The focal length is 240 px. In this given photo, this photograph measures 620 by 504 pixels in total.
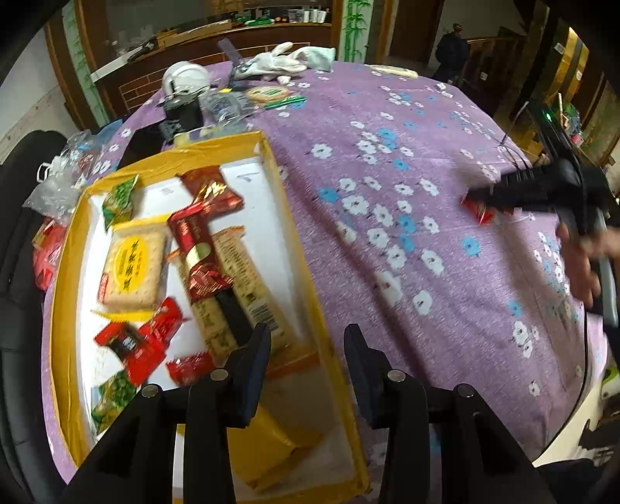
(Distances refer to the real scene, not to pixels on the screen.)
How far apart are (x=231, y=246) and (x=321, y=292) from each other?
78 mm

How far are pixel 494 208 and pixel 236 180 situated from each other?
11.91 inches

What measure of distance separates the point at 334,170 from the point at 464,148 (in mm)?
267

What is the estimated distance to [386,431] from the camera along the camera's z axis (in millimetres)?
135

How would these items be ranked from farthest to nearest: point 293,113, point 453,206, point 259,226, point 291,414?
point 293,113 > point 453,206 > point 259,226 > point 291,414

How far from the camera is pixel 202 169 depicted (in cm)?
20.2

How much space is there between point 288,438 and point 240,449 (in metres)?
0.031

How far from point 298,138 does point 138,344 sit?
283mm

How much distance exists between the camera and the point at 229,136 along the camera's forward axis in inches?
8.32

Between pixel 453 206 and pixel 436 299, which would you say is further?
pixel 453 206

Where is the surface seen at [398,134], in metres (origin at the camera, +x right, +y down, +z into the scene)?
(0.139, -0.199, 0.297)

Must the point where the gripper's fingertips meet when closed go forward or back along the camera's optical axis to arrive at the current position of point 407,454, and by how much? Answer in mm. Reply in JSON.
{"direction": "back", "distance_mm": 88}

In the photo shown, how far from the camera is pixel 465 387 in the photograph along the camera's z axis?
6.2cm

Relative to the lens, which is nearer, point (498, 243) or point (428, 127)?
point (498, 243)

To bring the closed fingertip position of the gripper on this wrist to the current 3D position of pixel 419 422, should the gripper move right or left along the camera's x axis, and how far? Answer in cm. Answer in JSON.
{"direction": "right", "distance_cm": 3.3}

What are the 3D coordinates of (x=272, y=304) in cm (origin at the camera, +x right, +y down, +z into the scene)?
(-2.3, 2.5, 15.8)

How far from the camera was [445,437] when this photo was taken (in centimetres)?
4.9

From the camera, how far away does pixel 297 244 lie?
15.7 cm

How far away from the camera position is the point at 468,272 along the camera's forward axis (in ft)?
0.649

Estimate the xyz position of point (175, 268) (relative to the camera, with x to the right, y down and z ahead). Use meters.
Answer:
(-0.112, 0.001, 0.182)

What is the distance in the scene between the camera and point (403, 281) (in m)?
0.185

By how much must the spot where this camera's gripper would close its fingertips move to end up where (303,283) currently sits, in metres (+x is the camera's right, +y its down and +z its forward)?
(-0.001, -0.024, 0.025)

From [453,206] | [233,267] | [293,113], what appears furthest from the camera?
[293,113]

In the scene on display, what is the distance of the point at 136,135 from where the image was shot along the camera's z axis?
280 mm

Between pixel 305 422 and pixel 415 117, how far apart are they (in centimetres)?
47.0

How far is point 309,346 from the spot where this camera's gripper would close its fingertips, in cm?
3.2
